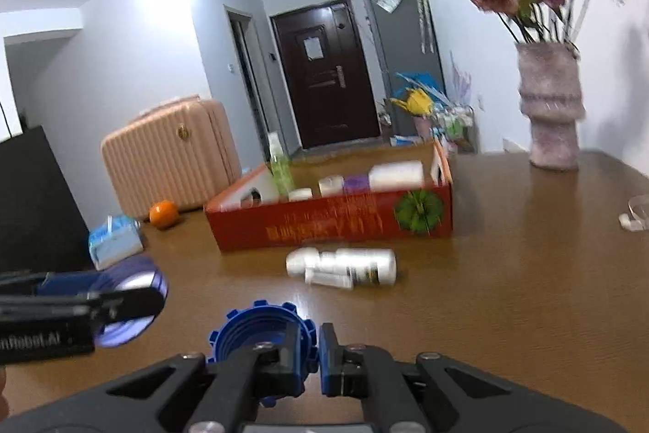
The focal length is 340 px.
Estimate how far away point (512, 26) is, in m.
0.900
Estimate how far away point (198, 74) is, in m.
2.547
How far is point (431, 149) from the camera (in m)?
0.536
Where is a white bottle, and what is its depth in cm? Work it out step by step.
Position in the image: (344, 266)
Edge pixels: (340, 288), (341, 248)
Span in the image = √((341 - 340)² + (288 - 248)²) = 40 px
True span ≈ 4.1 cm
Distance from the camera = focal length · true span / span in the image = 340 · 4.1 / 40 = 34.8 cm
